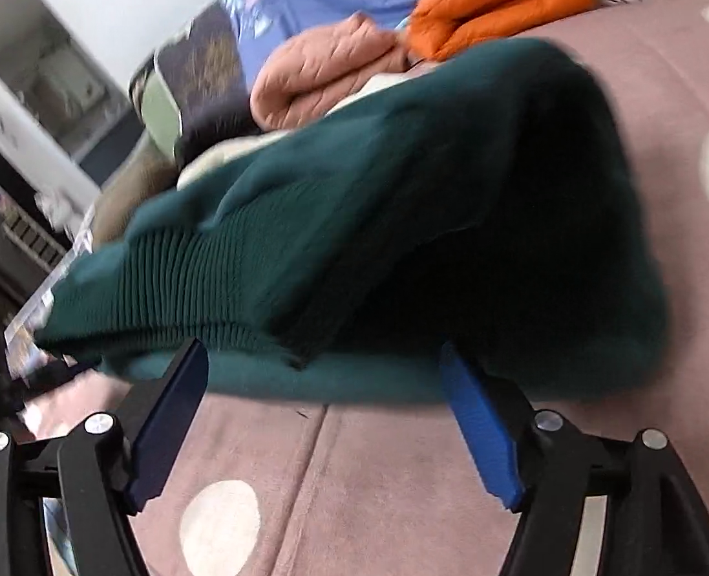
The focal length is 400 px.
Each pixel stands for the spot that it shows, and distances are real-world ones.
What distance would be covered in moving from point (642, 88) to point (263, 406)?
330mm

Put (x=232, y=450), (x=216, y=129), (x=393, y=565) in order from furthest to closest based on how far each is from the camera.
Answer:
(x=216, y=129) → (x=232, y=450) → (x=393, y=565)

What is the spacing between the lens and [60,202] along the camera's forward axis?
8.595 ft

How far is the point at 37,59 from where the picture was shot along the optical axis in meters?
2.295

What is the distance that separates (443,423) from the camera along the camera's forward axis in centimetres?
18.3

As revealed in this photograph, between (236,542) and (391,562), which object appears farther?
(236,542)

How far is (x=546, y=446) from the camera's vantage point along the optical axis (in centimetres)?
7.1

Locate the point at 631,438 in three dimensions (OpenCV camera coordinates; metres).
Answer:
(0.105, 0.060, 0.116)

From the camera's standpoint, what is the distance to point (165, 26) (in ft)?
4.238

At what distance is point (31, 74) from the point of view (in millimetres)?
2298

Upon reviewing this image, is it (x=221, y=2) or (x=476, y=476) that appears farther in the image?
(x=221, y=2)

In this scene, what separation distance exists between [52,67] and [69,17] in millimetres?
1897

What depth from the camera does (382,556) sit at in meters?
0.153

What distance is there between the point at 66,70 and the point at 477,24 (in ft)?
13.318

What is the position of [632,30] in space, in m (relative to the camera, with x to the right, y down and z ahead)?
(0.247, -0.207, 0.225)

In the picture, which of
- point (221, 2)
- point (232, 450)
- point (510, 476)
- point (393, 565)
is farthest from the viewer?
point (221, 2)

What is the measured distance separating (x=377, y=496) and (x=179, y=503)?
0.153 meters

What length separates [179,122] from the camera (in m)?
1.439

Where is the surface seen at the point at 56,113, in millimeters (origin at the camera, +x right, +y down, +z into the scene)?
(-2714, -1524, 2628)

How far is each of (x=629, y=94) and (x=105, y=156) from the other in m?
3.488

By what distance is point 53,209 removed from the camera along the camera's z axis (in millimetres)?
2596

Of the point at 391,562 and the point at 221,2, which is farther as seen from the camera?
the point at 221,2

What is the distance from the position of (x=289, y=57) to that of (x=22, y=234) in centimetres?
410.7
